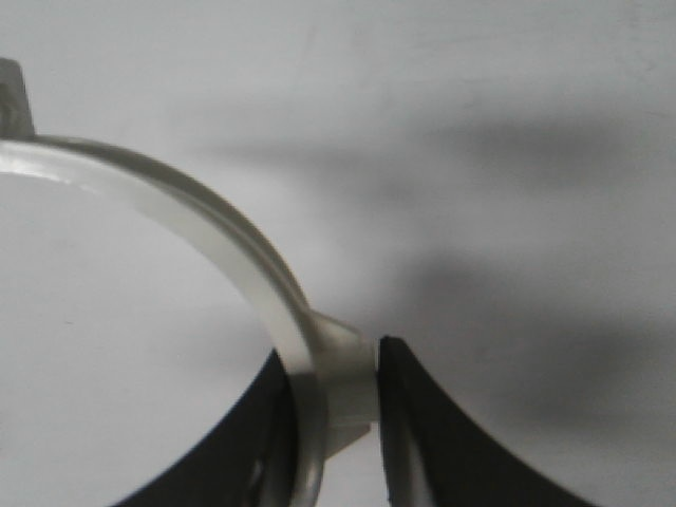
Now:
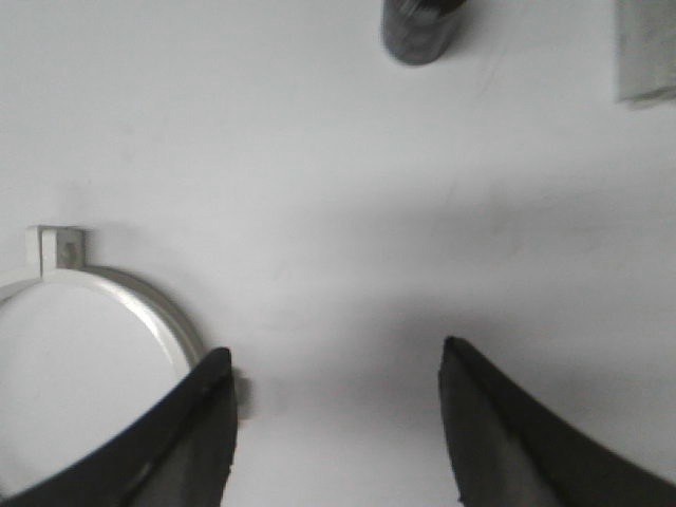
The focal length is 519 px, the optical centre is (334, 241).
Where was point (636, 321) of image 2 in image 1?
[513, 190]
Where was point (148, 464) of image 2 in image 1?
on the gripper
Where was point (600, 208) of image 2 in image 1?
[479, 60]
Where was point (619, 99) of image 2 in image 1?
out of view
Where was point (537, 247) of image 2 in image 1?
[407, 107]
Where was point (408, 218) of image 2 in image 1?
[263, 72]
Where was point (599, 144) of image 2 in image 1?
out of view
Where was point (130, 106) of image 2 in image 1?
out of view
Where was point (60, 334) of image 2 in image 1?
out of view
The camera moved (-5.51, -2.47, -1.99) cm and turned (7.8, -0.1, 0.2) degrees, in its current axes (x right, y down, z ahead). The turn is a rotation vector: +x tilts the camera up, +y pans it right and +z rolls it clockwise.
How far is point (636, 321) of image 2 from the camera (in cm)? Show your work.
In image 1: (513, 190)
Lens distortion: small
Without the rotation = (513, 190) rotated by (-7.8, 0.1, -0.2) degrees = (513, 260)
Disparity in x = 513 − 636 = -123 px
Pixels from centre = 513 − 334 = 179 px
Depth = (focal length × move right − pixels from centre × move ahead) ÷ disparity = (519 × (-5.51) − 179 × (-1.99)) ÷ (-123) = (-2859.69 − (-356.21)) ÷ (-123) = -2503.48 ÷ (-123) = 20.4 cm
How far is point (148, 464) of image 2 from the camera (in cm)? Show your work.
In image 1: it moves with the camera, so can't triangulate
Depth ≈ 7.1 cm
